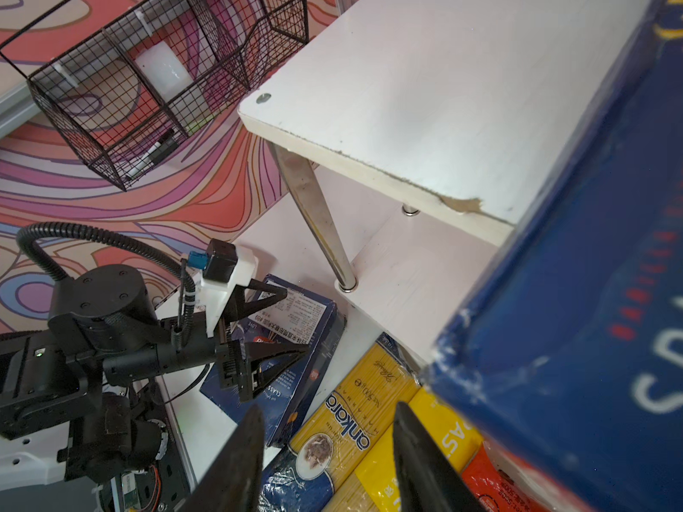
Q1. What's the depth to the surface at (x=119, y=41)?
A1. Roughly 0.377 m from the viewpoint.

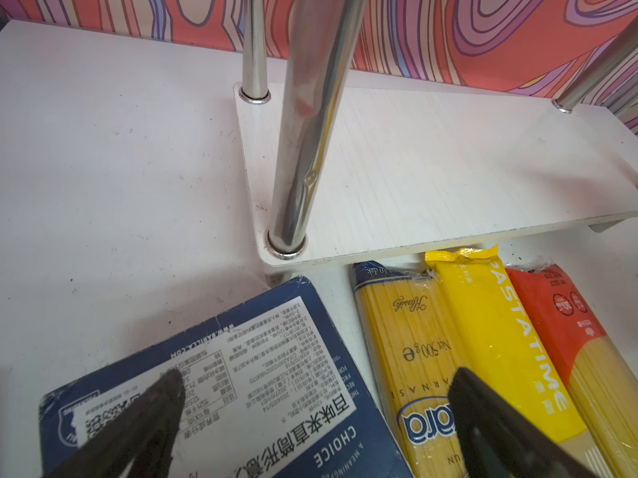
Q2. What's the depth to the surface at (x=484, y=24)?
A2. Roughly 0.482 m from the viewpoint.

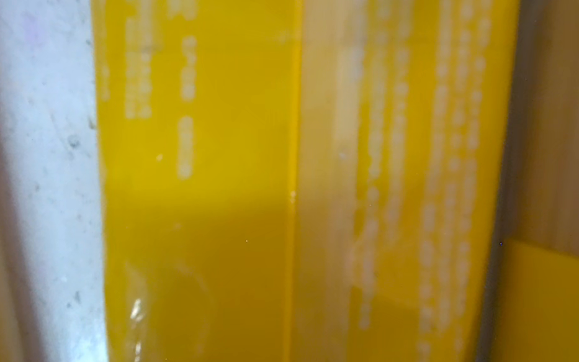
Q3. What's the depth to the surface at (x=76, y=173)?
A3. Roughly 0.102 m from the viewpoint.

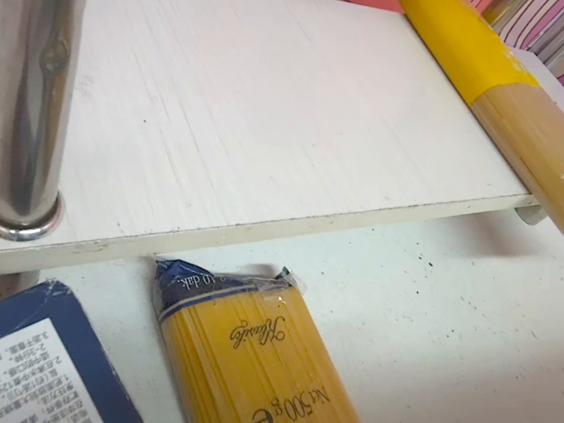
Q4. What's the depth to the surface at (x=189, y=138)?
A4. Roughly 0.231 m from the viewpoint.

